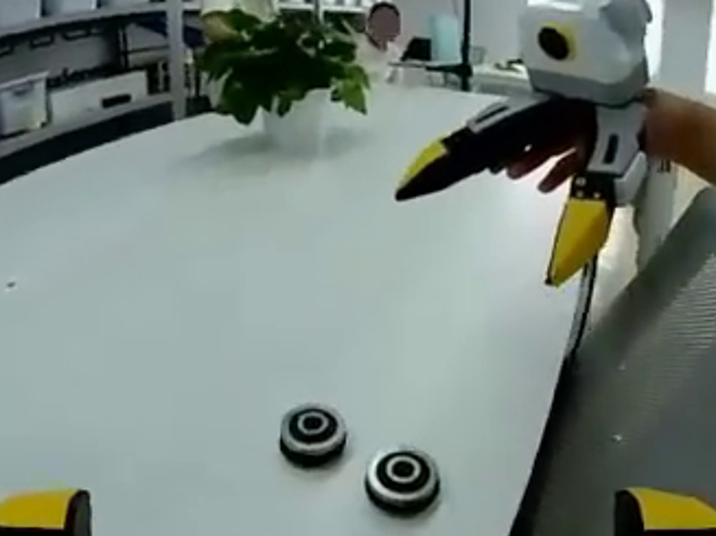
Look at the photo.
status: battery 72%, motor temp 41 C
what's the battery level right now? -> The battery is at 72%.
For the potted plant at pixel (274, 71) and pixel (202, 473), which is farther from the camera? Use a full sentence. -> Measured from the camera, the farther of the potted plant at pixel (274, 71) and pixel (202, 473) is the potted plant at pixel (274, 71).
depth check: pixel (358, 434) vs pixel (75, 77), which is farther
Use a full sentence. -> For pixel (358, 434) versus pixel (75, 77), the deeper object is pixel (75, 77).
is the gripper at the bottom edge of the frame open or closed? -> Open, jaws wide apart
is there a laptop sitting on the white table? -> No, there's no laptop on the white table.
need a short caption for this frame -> White table with two round objects and a leafy plant
